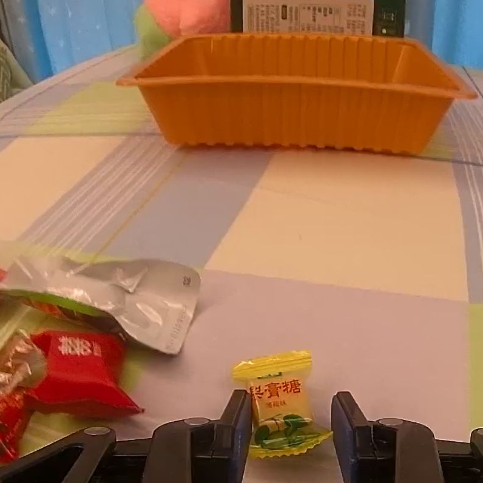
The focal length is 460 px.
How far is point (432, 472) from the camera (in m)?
0.07
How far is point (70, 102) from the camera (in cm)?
48.8
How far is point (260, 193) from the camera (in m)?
0.32
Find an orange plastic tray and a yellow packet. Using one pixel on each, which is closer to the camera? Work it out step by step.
Orange plastic tray: pixel (233, 88), depth ≈ 30.9 cm
Yellow packet: pixel (284, 428), depth ≈ 15.1 cm
Depths: 15.1 < 30.9
Closer to the camera: yellow packet
